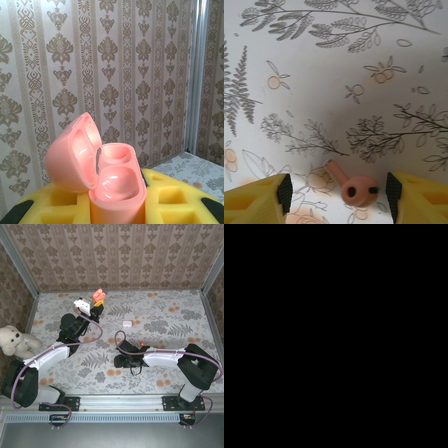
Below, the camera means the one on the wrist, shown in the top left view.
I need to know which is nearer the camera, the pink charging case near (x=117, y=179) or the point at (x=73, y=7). the pink charging case near (x=117, y=179)
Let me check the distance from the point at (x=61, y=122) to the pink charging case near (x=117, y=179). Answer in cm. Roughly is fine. 44 cm
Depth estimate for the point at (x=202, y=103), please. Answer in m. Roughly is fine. 0.78 m
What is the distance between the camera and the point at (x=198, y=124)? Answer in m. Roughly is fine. 0.81 m
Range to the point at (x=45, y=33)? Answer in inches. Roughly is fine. 17 in
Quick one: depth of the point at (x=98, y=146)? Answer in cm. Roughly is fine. 10 cm
